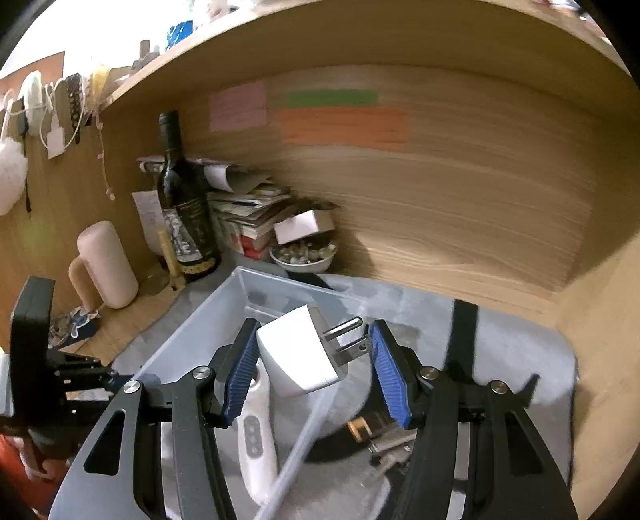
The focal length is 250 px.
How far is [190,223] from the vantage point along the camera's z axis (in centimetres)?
31.4

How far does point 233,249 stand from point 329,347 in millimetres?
341

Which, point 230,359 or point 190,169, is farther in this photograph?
point 190,169

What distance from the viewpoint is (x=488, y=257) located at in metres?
0.318

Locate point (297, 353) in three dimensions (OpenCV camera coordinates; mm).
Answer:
(-7, 36, 97)

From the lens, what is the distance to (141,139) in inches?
13.95

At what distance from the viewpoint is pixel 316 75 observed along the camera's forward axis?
0.293 meters

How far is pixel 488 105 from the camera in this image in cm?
21.0

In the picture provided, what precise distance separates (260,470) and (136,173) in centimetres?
51.5

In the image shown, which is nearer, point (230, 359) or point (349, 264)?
point (230, 359)

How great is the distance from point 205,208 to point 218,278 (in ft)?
0.363

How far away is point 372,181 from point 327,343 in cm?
31.1

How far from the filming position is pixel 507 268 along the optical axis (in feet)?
1.011

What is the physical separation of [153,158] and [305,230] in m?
0.312

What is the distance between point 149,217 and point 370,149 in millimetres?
422

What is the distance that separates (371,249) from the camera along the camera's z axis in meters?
0.415

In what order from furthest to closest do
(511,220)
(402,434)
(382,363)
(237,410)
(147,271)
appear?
1. (147,271)
2. (511,220)
3. (402,434)
4. (382,363)
5. (237,410)

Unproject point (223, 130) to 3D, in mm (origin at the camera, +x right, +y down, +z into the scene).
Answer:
(-180, -270, 418)

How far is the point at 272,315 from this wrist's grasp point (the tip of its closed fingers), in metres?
0.196

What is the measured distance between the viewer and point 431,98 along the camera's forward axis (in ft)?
0.805

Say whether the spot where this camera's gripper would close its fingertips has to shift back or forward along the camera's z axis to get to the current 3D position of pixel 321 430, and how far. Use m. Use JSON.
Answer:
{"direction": "forward", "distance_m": 0.072}

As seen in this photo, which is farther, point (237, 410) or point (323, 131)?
point (323, 131)

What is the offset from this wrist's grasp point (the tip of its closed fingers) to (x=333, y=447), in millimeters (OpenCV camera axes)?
(18, 135, 56)

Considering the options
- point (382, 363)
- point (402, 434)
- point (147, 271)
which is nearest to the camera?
point (382, 363)

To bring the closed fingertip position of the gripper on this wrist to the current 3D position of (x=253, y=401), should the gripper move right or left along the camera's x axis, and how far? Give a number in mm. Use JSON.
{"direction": "left", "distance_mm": 57}

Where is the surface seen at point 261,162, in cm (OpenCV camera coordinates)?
(-9.8, -19.1, 42.4)

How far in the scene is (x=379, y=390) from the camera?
23.5 centimetres
